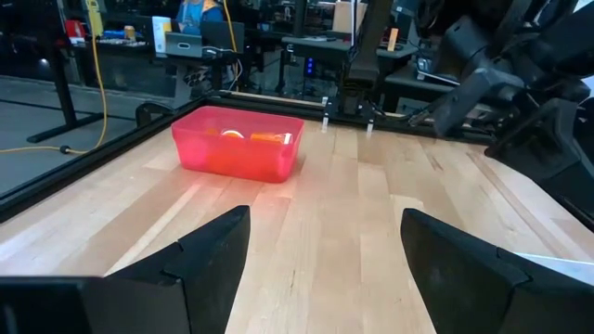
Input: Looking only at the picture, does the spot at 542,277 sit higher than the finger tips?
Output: no
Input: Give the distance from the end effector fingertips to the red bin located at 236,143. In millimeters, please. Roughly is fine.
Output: 325 mm
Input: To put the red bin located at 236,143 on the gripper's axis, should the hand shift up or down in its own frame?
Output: down
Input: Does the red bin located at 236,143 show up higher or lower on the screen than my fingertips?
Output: higher
